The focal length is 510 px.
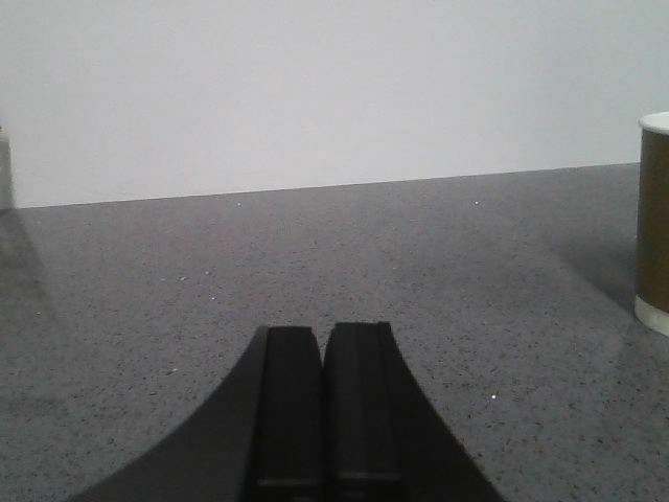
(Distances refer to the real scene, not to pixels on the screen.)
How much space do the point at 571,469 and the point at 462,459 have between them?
20.4cm

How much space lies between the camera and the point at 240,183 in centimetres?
70.2

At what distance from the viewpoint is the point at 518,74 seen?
67.2 cm

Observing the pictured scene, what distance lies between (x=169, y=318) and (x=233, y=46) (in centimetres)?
39.2

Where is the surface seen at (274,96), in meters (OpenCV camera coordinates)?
(-0.061, -0.171, 0.668)

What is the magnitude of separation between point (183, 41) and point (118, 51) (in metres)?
0.081

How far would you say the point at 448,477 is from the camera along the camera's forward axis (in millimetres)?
69

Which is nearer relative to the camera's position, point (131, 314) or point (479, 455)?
point (479, 455)

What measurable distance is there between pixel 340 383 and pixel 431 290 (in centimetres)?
32.4

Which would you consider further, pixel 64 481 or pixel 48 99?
pixel 48 99

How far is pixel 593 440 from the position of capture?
0.251 meters

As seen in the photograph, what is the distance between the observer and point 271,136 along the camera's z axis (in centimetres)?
68.4

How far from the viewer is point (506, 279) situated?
16.34 inches

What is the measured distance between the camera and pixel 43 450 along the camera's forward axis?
0.265 meters

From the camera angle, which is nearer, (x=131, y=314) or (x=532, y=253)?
(x=131, y=314)

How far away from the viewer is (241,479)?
6.3cm

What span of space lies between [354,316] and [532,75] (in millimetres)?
472

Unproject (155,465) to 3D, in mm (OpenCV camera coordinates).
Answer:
(-22, 31, 68)

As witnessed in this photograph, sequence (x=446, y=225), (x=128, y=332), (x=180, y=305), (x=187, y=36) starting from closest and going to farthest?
(x=128, y=332), (x=180, y=305), (x=446, y=225), (x=187, y=36)

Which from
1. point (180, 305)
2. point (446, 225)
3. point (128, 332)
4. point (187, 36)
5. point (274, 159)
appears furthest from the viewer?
point (274, 159)

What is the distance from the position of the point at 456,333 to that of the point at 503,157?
0.430m

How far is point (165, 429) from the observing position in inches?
10.74

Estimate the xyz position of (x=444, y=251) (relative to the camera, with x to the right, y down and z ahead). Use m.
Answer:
(0.114, 0.021, 0.475)
